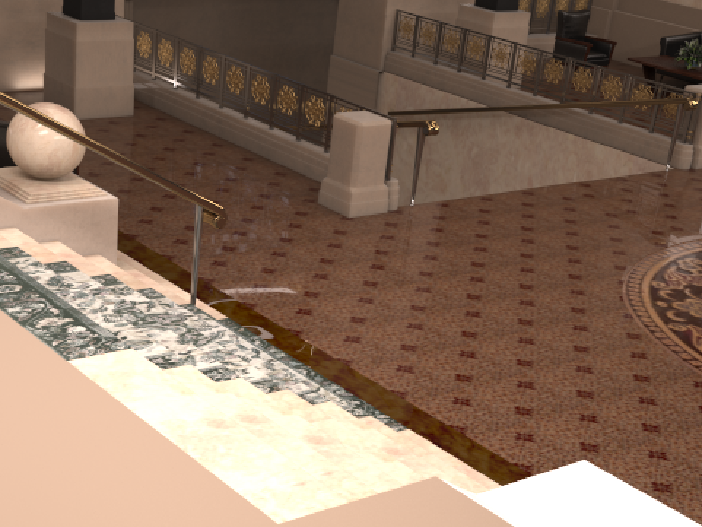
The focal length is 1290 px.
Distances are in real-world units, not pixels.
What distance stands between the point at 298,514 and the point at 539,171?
11751 millimetres

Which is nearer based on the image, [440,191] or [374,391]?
[374,391]

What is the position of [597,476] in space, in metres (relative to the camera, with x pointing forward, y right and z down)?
(5.43, 1.05, 0.90)

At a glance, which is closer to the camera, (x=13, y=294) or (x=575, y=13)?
(x=13, y=294)

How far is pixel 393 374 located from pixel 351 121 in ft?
11.6

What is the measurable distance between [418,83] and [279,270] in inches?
312

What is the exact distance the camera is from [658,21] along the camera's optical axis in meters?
20.0

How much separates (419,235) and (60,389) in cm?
613

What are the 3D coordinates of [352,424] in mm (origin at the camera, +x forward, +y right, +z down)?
(6481, 8, 810)

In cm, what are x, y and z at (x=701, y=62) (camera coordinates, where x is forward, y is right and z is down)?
(1772, 459, -259)

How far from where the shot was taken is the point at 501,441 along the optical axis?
7.51m

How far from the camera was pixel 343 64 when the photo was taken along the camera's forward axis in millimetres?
18335

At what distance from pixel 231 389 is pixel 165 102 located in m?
8.60

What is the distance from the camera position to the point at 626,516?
5128 mm

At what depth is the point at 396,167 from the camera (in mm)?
17850

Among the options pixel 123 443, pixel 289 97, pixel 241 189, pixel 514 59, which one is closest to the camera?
pixel 123 443

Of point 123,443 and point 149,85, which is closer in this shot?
point 123,443

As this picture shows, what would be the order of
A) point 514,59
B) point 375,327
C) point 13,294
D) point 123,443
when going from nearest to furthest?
point 123,443, point 13,294, point 375,327, point 514,59

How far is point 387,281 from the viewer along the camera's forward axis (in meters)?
9.94

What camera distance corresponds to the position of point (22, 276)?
21.3 ft

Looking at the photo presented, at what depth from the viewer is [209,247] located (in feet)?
33.6

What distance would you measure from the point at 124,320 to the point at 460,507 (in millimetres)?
2394

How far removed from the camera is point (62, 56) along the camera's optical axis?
44.7 ft
